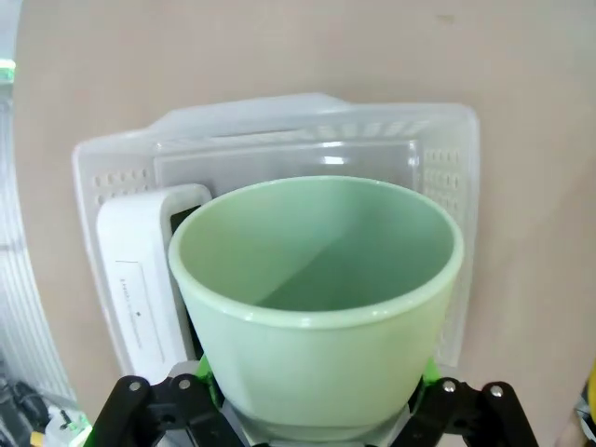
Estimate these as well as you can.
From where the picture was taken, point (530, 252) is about 18.9 cm away.
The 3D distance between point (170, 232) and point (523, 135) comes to 21.9 cm.
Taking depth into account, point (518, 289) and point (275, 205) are 18.5 cm apart.
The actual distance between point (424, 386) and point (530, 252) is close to 15.4 cm.
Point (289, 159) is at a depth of 20.8 cm.
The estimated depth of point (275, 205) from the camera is 11.9 cm.
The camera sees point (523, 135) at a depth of 17.3 cm.
